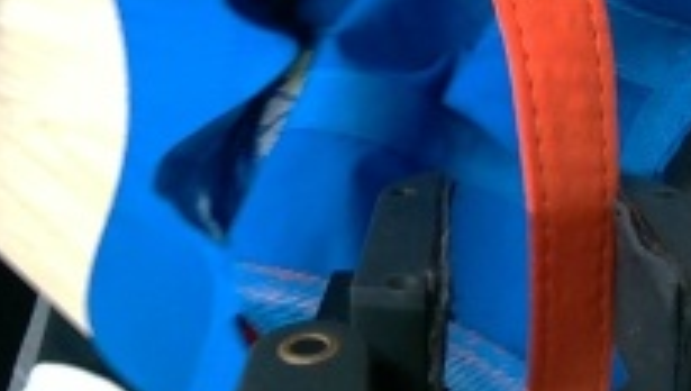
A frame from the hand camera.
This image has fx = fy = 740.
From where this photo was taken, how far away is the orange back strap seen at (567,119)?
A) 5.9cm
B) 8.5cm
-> B
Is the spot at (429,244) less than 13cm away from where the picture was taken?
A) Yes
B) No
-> A
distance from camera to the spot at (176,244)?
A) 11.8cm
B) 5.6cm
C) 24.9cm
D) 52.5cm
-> C
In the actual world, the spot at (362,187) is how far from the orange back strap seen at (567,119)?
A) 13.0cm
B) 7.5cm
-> B
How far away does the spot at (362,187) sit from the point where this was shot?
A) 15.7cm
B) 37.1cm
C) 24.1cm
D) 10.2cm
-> A
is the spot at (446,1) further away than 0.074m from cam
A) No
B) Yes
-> B
